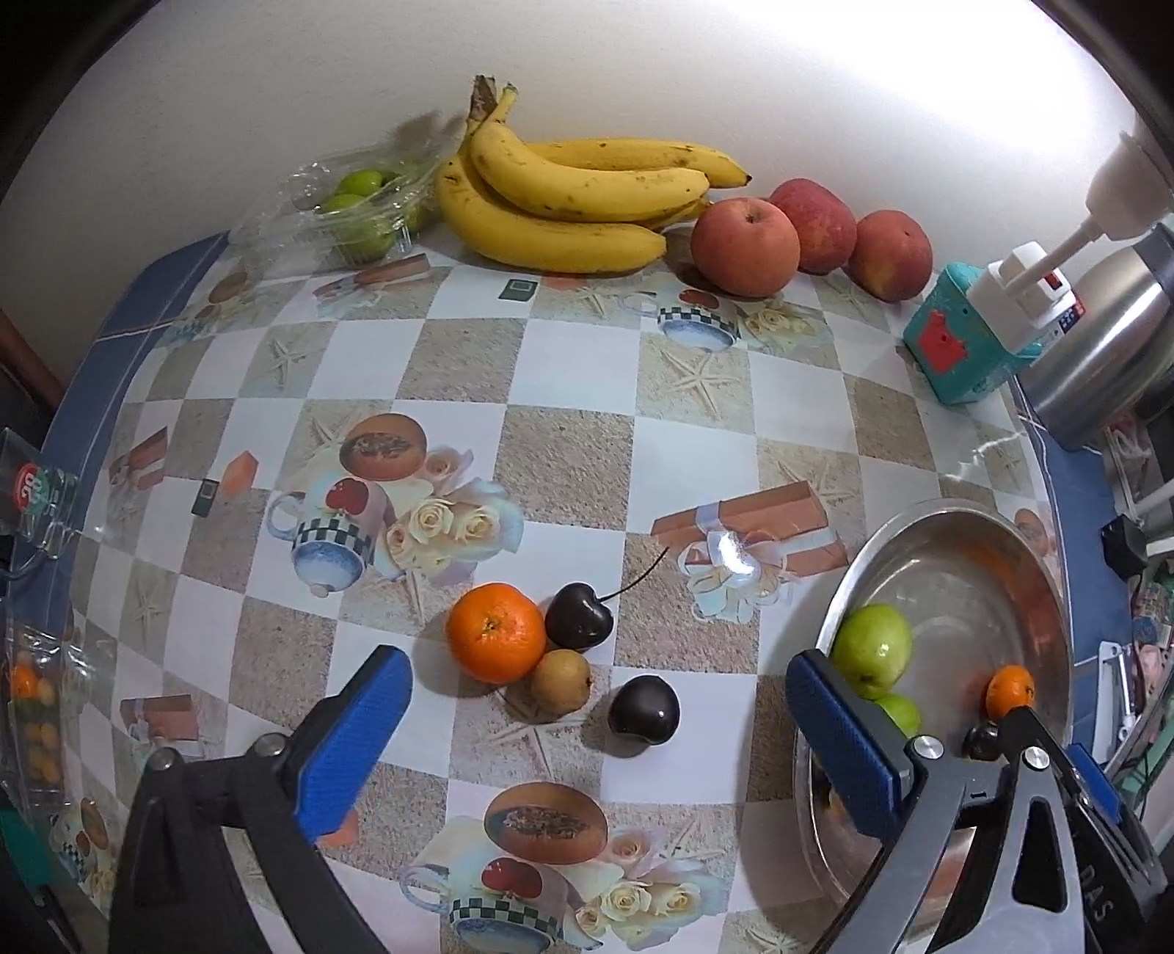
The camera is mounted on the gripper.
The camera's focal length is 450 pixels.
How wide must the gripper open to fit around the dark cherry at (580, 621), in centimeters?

2.6cm wide.

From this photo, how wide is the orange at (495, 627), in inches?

1.5in

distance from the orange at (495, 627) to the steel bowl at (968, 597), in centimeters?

26.8cm

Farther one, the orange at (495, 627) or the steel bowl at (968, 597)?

The steel bowl is the more distant one.

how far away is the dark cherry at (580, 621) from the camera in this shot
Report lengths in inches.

Somewhere near 7.0in.

